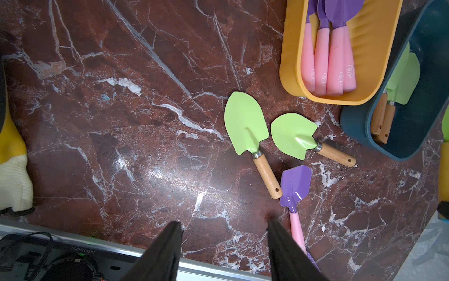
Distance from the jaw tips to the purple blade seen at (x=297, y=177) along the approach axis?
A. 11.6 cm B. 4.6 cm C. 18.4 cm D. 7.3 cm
C
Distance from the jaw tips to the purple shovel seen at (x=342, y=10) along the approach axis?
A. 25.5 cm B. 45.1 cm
A
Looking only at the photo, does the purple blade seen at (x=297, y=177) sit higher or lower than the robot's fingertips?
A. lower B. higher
B
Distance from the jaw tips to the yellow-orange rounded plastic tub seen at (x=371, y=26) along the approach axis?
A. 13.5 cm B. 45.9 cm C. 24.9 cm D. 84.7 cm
C
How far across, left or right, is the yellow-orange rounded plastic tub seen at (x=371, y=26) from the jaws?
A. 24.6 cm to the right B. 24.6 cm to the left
A
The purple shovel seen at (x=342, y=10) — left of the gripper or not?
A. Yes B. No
B
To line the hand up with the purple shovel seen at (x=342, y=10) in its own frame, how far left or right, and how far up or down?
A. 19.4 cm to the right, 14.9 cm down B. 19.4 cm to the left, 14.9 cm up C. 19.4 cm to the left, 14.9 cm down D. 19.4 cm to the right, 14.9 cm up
D
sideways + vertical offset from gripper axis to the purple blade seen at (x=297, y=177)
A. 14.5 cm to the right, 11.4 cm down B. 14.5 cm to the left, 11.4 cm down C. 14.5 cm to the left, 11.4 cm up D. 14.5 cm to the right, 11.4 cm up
A
